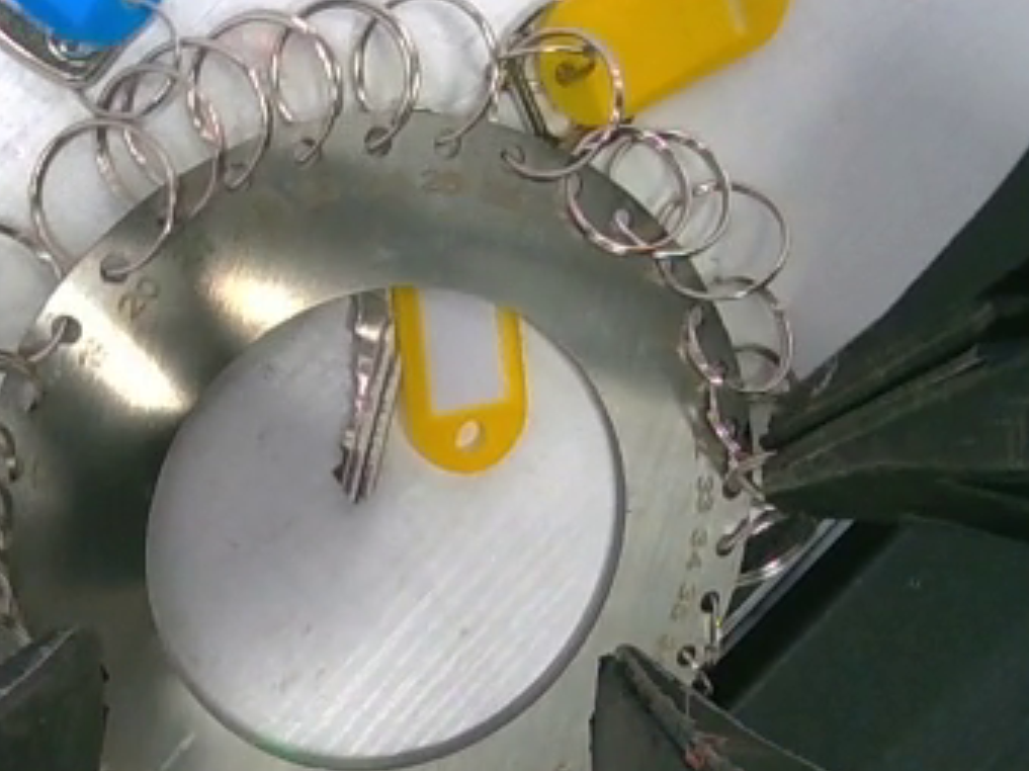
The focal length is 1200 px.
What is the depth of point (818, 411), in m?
0.20
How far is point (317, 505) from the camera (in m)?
0.20
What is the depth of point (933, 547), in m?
0.25
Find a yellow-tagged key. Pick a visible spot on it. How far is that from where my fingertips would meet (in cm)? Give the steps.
Where the fingertips would meet: pixel (342, 664), depth: about 14.9 cm
Yellow-tagged key: pixel (465, 347), depth: about 19.8 cm
Ahead = object depth - fingertip depth = 19.8 - 14.9 = 4.9 cm
Right of the fingertips: about 1.9 cm
Down from the fingertips: about -4.7 cm
Straight-line distance = sqrt(ahead^2 + right^2 + down^2) = sqrt(4.9^2 + 1.9^2 + (-4.7)^2) = 7.1 cm
